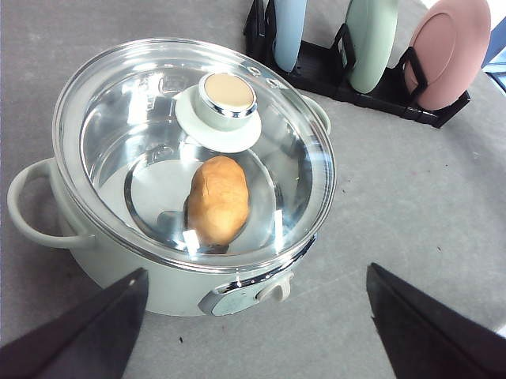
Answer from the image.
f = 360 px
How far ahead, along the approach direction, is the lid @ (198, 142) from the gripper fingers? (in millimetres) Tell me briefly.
About 165 mm along the axis.
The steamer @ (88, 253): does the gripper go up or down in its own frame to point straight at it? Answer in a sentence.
To aim directly at the steamer @ (88, 253), the end effector must shift, in its own frame, down.
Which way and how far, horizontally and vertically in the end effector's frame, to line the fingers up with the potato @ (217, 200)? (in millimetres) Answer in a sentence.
The sideways and vertical offset from the gripper's axis to the potato @ (217, 200) is 39 mm to the left and 53 mm down.
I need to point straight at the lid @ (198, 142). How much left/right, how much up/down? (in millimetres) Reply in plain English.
Needs 47 mm to the left and 9 mm up to point at the lid @ (198, 142).
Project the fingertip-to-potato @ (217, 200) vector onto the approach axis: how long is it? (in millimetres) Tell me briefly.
Roughly 199 mm ahead of the tips.
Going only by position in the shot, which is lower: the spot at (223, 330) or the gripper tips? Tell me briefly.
The spot at (223, 330) is lower in the shot.
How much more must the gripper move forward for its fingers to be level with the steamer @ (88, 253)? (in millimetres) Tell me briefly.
146 mm or so.
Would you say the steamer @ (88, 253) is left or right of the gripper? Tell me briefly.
Confirmed: left.
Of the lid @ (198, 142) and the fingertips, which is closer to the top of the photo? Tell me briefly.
The lid @ (198, 142) is nearer the top of the photo than the fingertips.
